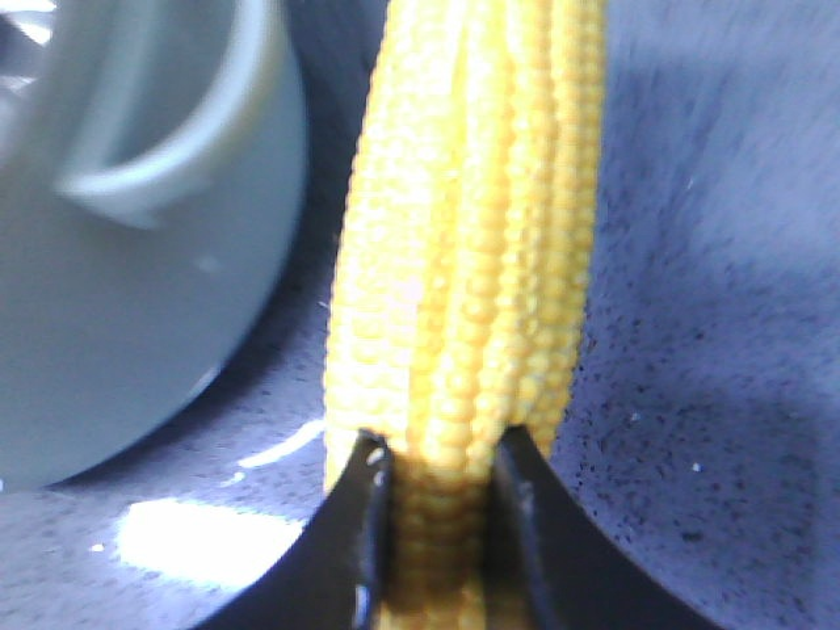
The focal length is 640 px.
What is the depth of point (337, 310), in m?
0.102
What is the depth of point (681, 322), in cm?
22.7
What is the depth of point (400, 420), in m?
0.095
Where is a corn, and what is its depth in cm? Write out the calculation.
Pixel: (460, 289)
Edges: (333, 295), (578, 324)
Size in the image = sqrt((578 - 333)**2 + (324 - 295)**2) = 247 px
Physical size ~ 4.0 cm
Distance = focal length * physical size / size in the image = 640 * 4.0 / 247 = 10.4 cm
